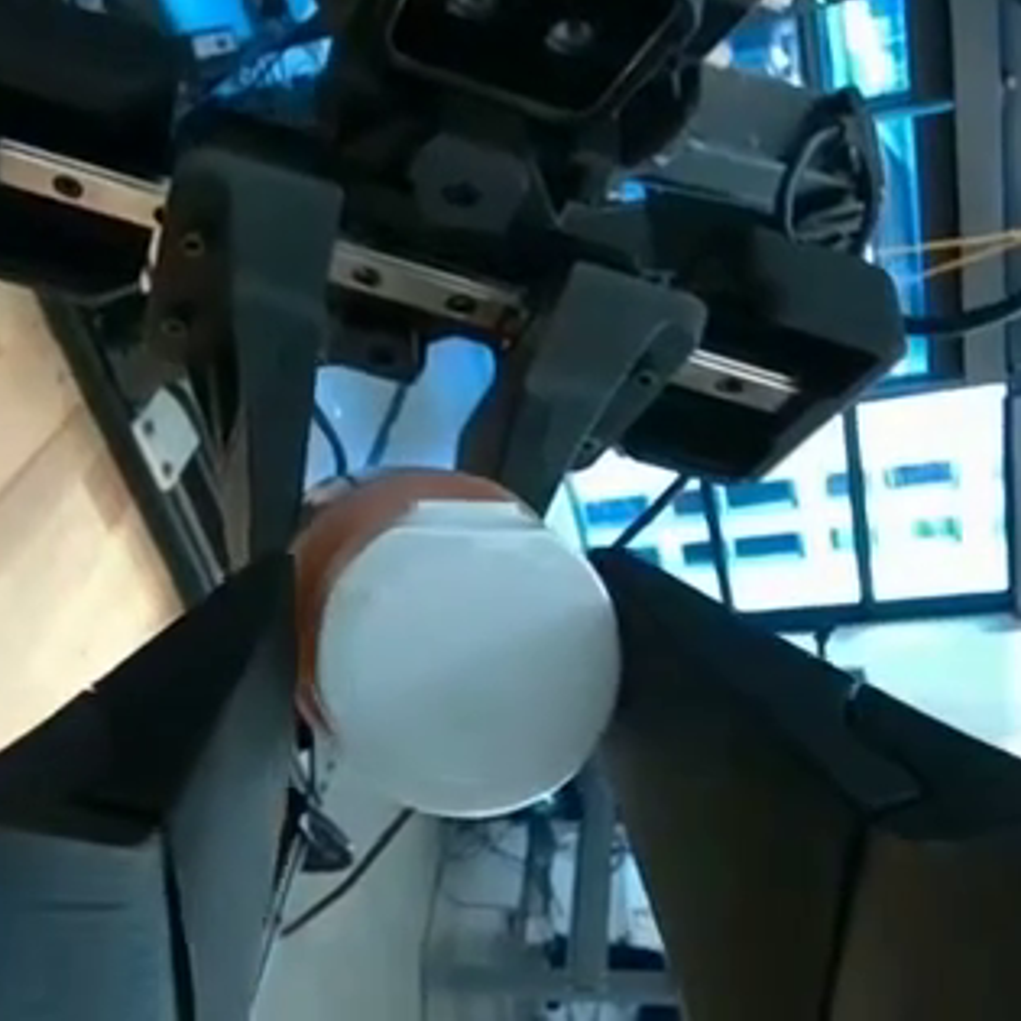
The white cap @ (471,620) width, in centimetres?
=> roughly 2.7 centimetres
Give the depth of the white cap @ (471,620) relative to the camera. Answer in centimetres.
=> roughly 9.3 centimetres
